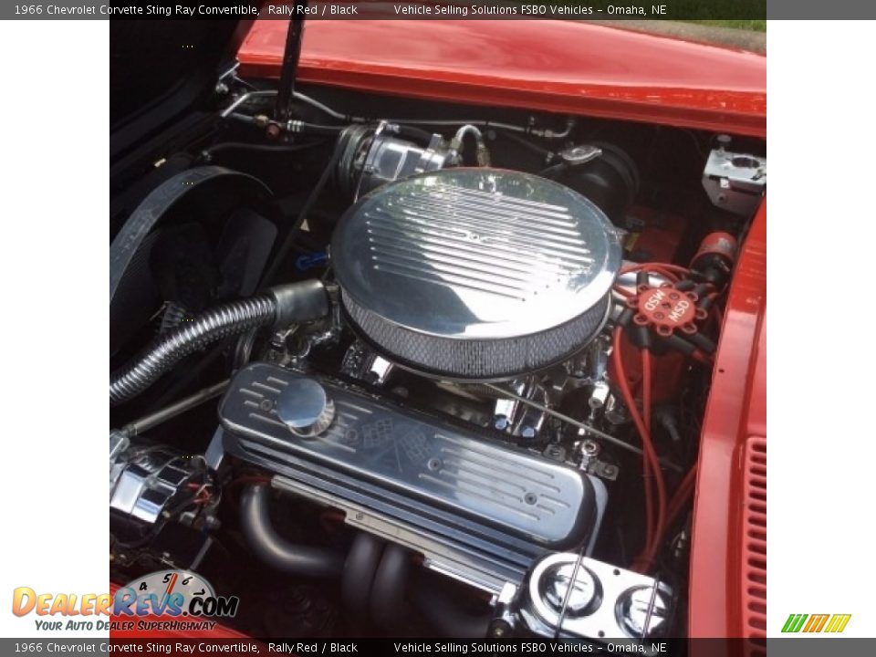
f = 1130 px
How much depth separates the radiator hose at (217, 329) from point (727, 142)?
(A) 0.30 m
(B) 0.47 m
(A) 0.30 m
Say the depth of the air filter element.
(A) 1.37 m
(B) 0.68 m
(A) 1.37 m
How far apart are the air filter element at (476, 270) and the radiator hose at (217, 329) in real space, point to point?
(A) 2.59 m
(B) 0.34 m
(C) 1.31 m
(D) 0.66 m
(B) 0.34 m
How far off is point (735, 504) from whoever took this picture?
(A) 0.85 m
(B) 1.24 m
(B) 1.24 m
